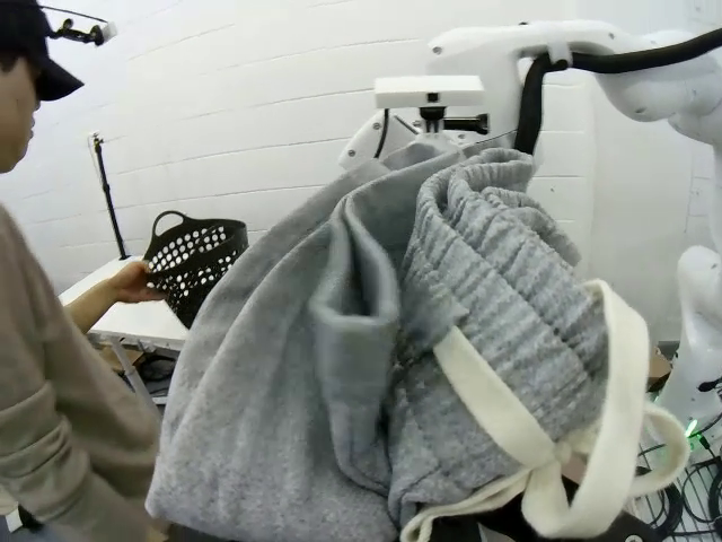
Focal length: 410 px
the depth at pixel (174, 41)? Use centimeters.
Maybe 152 centimeters.
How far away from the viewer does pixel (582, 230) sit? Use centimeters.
That's 158 centimeters.
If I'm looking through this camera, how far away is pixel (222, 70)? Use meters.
Roughly 1.56 meters from the viewpoint.
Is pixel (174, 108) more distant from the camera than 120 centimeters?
yes
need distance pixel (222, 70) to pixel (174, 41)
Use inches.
Around 12 inches, point to point.
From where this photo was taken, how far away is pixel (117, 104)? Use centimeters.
The camera is 167 centimeters from pixel (117, 104).
